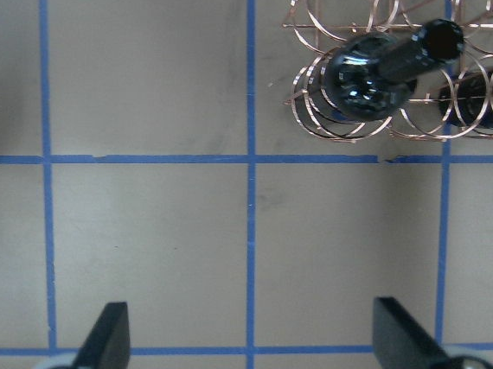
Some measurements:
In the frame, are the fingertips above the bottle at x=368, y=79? no
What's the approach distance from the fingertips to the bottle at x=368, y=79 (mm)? 147 millimeters
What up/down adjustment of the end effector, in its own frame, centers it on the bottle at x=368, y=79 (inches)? 4.2 inches up
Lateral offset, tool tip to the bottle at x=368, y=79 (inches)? 3.9 inches to the right
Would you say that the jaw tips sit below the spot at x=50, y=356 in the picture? no
